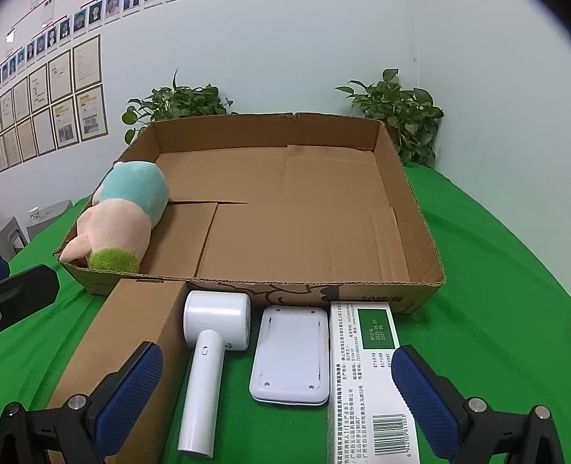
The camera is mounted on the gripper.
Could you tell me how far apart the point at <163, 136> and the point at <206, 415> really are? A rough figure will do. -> About 54 cm.
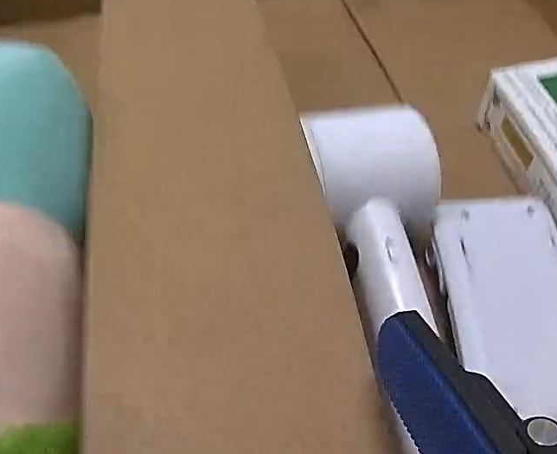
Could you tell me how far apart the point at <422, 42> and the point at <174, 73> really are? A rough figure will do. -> About 18 cm.
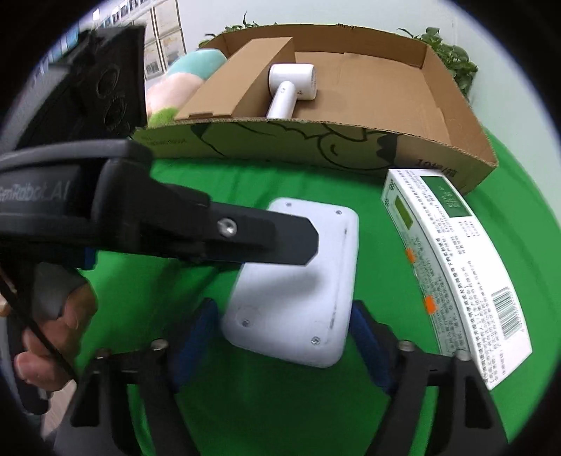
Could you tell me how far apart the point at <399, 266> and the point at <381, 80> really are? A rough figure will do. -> About 32 cm.
